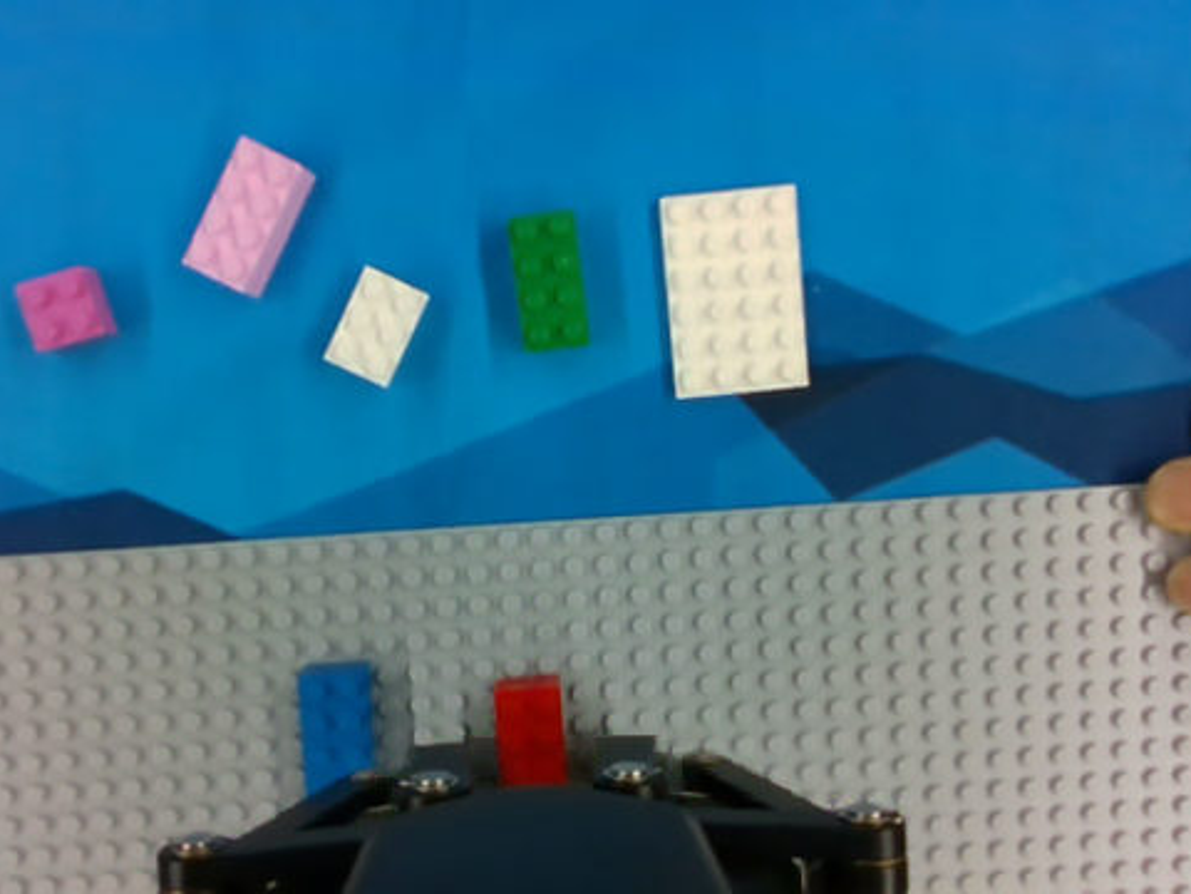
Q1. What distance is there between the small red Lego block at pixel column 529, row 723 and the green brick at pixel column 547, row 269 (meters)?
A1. ~0.106 m.

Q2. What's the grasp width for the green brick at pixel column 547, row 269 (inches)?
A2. ~0.6 in.

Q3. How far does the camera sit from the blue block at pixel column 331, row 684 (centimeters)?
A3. ~27.1 cm.

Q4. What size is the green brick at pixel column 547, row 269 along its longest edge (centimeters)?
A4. ~3.1 cm.

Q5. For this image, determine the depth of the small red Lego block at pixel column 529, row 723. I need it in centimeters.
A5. ~26.0 cm.

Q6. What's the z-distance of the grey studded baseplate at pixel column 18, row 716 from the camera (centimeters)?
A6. ~28.1 cm.

